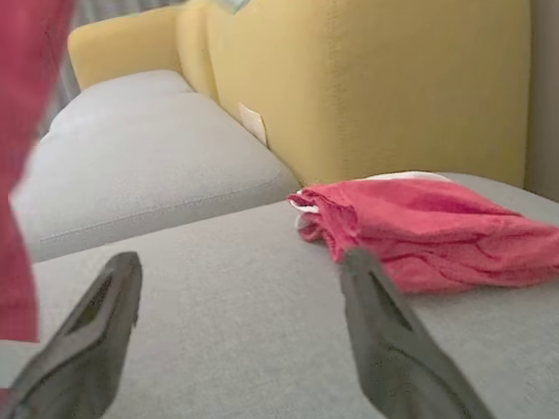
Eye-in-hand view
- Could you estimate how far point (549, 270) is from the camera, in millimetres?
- 334 millimetres
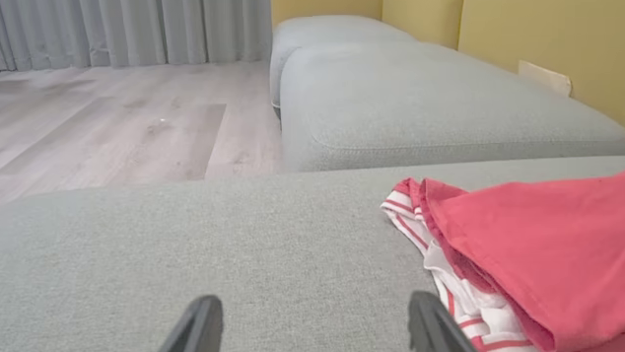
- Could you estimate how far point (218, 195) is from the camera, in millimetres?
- 470 millimetres
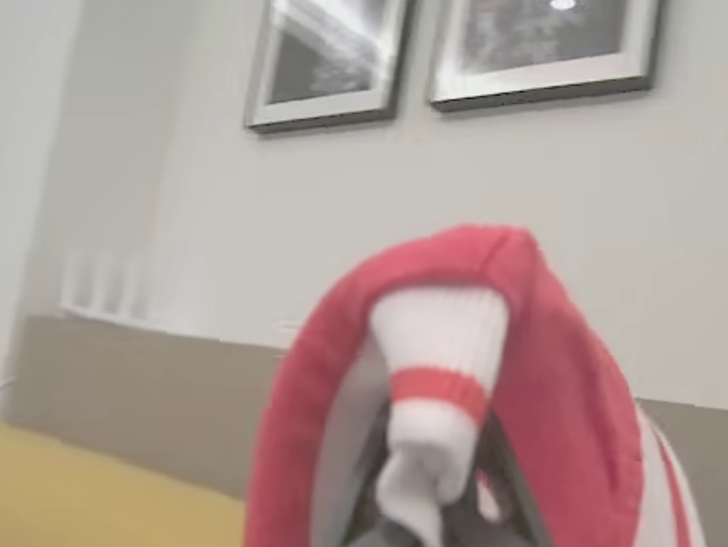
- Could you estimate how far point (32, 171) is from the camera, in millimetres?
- 1878 millimetres
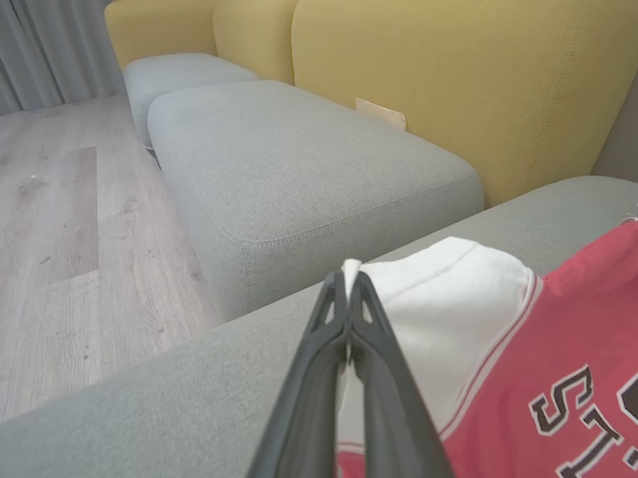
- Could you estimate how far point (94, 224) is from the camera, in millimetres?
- 1211 millimetres
